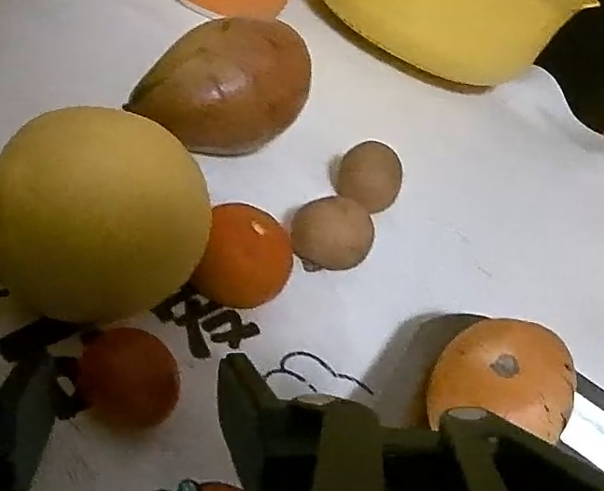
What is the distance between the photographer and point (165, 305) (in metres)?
0.204

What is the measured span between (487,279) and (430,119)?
132mm

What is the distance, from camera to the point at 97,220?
0.154m

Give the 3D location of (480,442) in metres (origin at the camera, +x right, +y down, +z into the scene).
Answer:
(0.025, 0.026, 0.089)

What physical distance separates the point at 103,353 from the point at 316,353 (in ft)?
0.262

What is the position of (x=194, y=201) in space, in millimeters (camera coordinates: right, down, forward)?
(-26, -11, 171)

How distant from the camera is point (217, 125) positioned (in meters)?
0.249

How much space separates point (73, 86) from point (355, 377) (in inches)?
6.23

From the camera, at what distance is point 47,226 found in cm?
15.1

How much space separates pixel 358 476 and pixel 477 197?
287mm

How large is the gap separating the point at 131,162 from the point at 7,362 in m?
0.060

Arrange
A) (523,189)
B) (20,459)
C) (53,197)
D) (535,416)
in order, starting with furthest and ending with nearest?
(523,189) → (535,416) → (53,197) → (20,459)

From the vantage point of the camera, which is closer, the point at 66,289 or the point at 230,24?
the point at 66,289

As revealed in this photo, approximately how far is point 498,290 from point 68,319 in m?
0.192

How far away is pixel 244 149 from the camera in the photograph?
0.267 meters

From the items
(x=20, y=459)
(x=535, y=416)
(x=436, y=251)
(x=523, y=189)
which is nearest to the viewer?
(x=20, y=459)

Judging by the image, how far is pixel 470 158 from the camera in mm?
382

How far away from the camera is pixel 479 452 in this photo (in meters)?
0.087

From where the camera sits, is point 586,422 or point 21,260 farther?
point 586,422

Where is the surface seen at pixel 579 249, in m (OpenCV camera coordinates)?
(0.153, 0.004, 0.361)

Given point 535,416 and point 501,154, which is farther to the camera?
point 501,154

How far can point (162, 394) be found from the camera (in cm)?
16.0

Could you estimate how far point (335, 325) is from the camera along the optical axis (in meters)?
0.233
